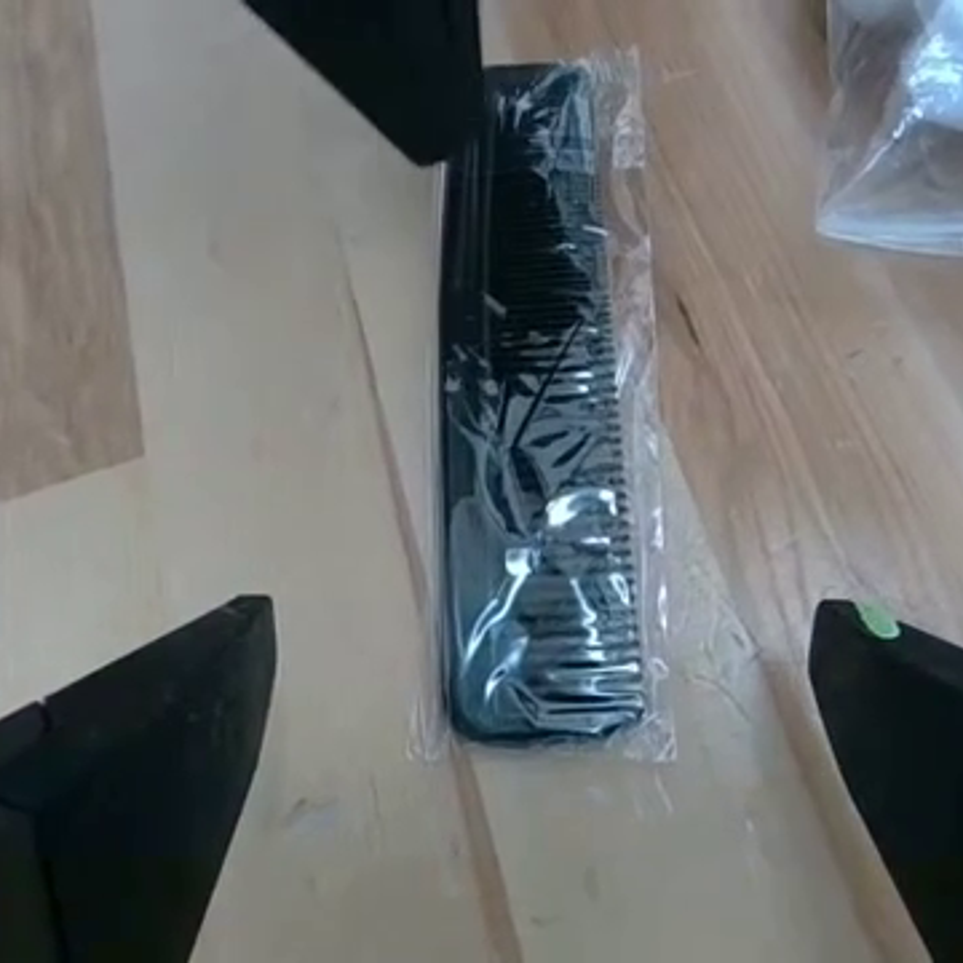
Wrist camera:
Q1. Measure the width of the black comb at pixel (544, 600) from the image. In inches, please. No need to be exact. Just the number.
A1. 1

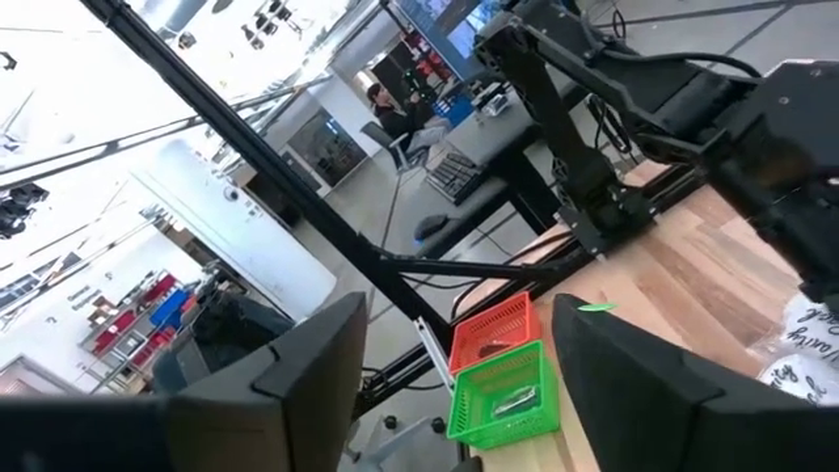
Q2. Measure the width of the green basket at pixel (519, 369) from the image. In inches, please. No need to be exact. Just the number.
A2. 6

